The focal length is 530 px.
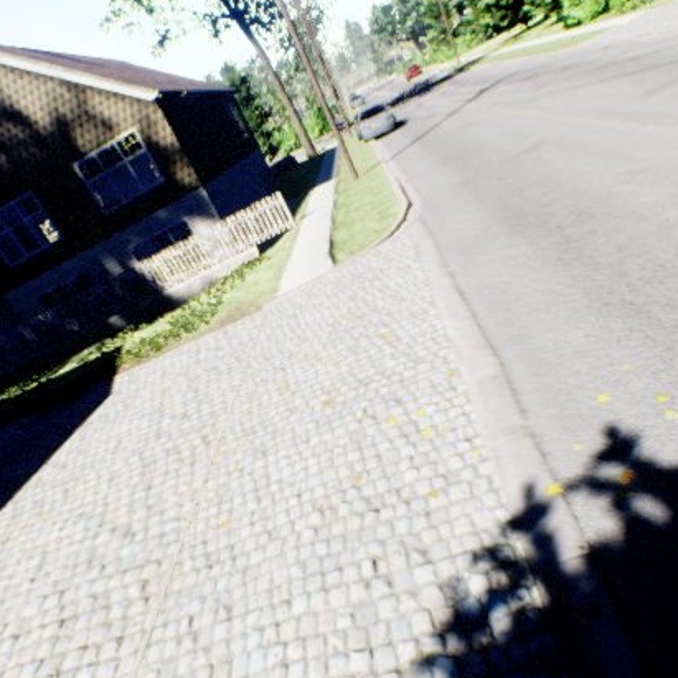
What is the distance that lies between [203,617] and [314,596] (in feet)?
3.48

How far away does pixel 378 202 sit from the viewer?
15125 mm

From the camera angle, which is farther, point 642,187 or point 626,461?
point 642,187

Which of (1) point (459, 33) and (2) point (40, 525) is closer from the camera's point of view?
(2) point (40, 525)

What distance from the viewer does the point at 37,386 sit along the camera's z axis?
48.1 ft

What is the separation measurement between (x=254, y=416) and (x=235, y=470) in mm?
1122

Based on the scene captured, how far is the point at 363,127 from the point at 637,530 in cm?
2929

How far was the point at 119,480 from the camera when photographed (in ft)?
23.5

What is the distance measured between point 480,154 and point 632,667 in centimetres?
1411

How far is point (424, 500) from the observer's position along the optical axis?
428 centimetres

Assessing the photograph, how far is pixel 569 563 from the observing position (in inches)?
131

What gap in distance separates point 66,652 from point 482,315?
5.74 m

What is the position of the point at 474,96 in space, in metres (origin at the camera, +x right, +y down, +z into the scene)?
(6.41, -11.61, 26.83)

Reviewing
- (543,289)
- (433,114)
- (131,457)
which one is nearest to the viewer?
(543,289)

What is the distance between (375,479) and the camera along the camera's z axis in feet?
15.6

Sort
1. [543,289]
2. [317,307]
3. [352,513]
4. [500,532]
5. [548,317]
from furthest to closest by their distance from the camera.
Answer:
[317,307] > [543,289] > [548,317] > [352,513] > [500,532]

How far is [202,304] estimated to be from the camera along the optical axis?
47.4 ft

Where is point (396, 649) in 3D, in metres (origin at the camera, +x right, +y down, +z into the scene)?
(0.36, 1.95, 3.24)

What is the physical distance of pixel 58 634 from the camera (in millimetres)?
4794

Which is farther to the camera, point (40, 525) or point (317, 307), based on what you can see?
point (317, 307)

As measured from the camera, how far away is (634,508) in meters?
3.49

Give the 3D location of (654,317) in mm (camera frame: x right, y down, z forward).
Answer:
(2926, -183, 5200)

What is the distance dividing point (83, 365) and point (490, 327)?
497 inches
